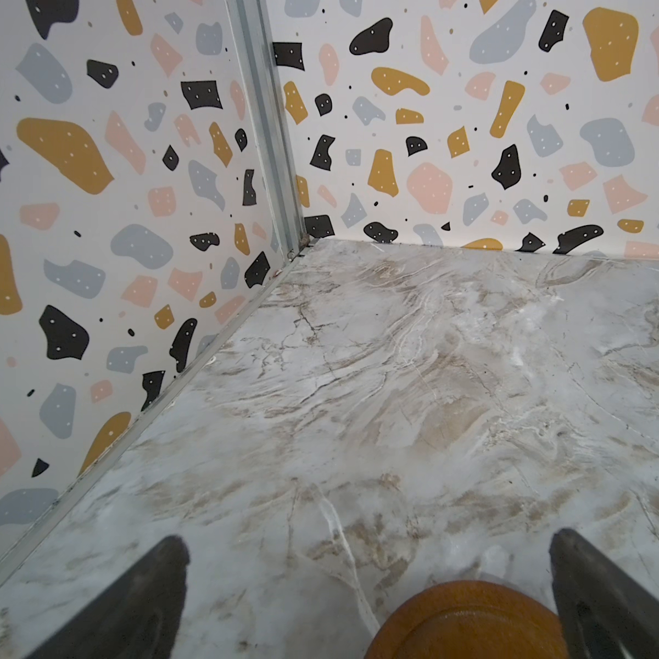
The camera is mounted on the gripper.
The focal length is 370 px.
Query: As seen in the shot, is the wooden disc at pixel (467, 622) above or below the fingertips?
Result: below
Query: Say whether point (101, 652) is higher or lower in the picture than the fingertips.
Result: lower
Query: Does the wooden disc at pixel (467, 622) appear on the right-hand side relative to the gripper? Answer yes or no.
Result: yes
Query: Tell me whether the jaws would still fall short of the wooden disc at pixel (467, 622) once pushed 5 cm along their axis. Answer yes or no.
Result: no
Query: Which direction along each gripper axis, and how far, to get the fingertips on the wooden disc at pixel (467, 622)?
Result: right 4.4 cm / down 8.8 cm / forward 3.1 cm
